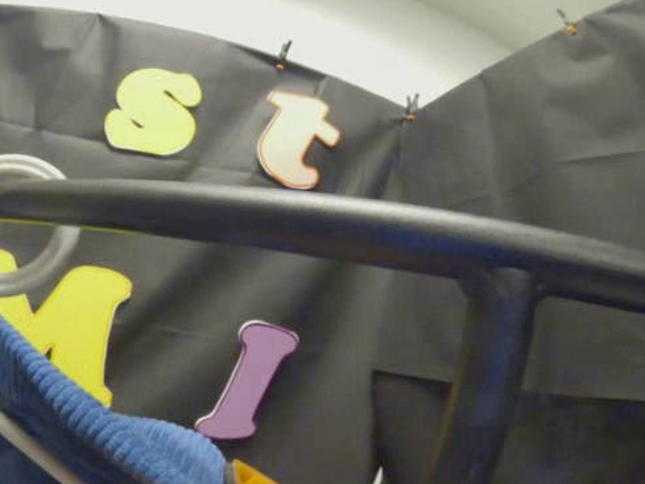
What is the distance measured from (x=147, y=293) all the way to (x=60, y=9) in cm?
80.2

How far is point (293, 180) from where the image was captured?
90.3cm

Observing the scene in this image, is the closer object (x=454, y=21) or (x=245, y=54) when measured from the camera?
(x=245, y=54)

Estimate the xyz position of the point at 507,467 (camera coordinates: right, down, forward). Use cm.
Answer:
(30.9, 35.9, 51.1)

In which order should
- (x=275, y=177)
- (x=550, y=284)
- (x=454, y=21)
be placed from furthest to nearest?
(x=454, y=21)
(x=275, y=177)
(x=550, y=284)

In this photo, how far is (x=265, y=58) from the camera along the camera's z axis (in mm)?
1003

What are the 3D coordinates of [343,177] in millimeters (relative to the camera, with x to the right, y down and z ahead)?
(55, -174, 993)

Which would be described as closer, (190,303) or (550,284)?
(550,284)

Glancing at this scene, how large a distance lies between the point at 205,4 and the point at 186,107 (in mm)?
485

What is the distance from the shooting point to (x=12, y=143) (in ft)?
2.148

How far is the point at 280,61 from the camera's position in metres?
1.022

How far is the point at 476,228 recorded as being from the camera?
10.9 cm

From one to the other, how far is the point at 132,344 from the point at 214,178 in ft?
1.341

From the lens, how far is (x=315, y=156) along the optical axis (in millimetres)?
969

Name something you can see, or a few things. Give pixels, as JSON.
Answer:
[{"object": "black clothes rail", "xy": [288, 216]}]

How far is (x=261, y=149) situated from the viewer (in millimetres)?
890

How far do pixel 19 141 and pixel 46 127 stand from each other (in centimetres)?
6.8

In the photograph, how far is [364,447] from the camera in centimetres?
78.7
